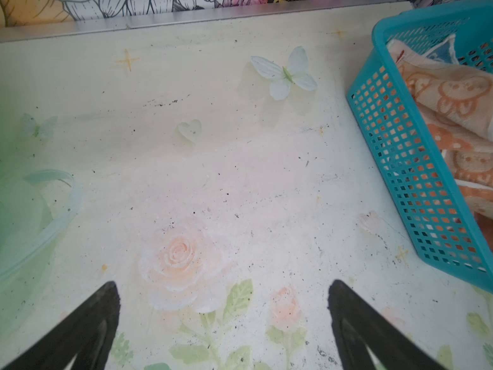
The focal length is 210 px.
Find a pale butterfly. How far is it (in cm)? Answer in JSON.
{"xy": [41, 130], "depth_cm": 27.5}
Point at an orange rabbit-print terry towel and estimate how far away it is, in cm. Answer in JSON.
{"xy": [465, 104], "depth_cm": 28.5}
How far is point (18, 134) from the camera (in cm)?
27.0
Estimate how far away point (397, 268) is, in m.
0.31
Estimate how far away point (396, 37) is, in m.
0.30
